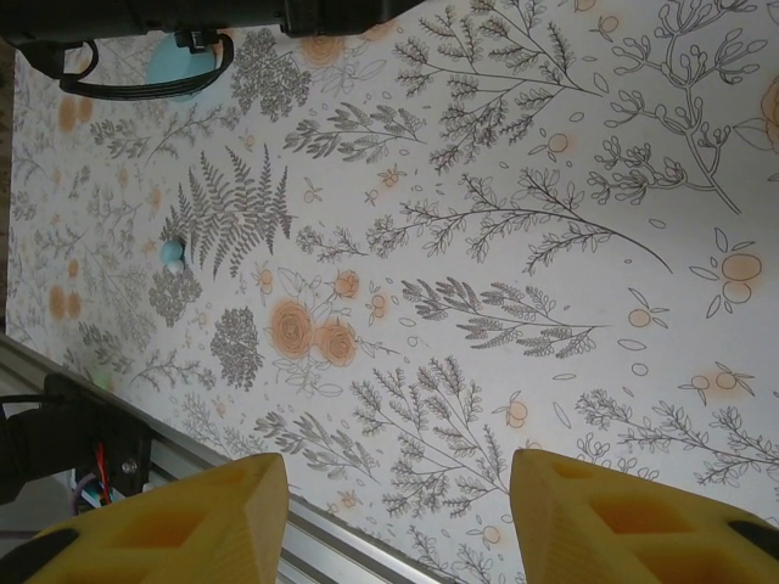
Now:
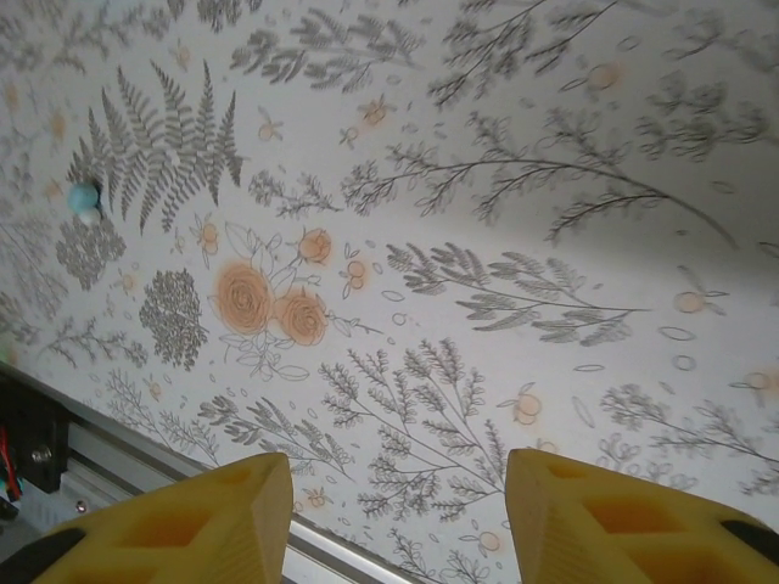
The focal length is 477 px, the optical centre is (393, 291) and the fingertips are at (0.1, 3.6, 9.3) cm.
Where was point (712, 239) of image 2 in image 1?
[653, 265]
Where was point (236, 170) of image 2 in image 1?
[287, 226]
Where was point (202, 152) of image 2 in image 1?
[261, 213]
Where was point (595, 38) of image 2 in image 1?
[551, 114]
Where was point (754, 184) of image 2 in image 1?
[680, 220]
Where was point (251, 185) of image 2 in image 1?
[298, 237]
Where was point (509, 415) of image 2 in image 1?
[502, 420]
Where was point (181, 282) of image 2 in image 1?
[244, 318]
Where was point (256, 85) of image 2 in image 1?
[302, 160]
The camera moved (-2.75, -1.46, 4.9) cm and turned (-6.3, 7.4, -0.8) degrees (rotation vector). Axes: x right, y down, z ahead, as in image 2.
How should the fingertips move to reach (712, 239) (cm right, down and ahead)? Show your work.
In image 1: (653, 265)
Lens distortion: small
Without the rotation = (653, 265) rotated by (6.3, -7.4, 0.8) degrees = (581, 218)
Disparity in x = 581 - 712 = -131 px
Pixels from centre = 581 - 393 = 188 px
Depth = (focal length × move right - pixels from centre × move ahead) / disparity = (477 × (-2.75) - 188 × 4.9) / (-131) = (-1311.75 - 921.2) / (-131) = -2232.95 / (-131) = 17.0 cm
Right of the camera ≈ 11.6 cm
Down from the camera ≈ -1.9 cm
Offset = (right, down, depth) - fingertips = (11.6, -1.9, 17.0) - (0.1, 3.6, 9.3) = (11.5, -5.5, 7.7) cm
Between the fingers? no
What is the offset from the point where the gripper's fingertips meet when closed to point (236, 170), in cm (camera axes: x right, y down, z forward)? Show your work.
In image 1: (287, 226)
Lens distortion: small
Without the rotation = (287, 226) rotated by (6.3, -7.4, 0.8) degrees = (218, 166)
Disparity in x = 218 - 236 = -18 px
Pixels from centre = 218 - 393 = -175 px
Depth = (focal length × move right - pixels from centre × move ahead) / disparity = (477 × (-2.75) - (-175) × 4.9) / (-18) = (-1311.75 - (-857.5)) / (-18) = -454.25 / (-18) = 25.2 cm
Right of the camera = (x - centre x) × depth / focal length = (236 - 393) × 25.2 / 477 = -8.3 cm
Down from the camera = (y - centre y) × depth / focal length = (170 - 291) × 25.2 / 477 = -6.4 cm
Offset = (right, down, depth) - fingertips = (-8.3, -6.4, 25.2) - (0.1, 3.6, 9.3) = (-8.4, -10.0, 15.9) cm
Between the fingers? no
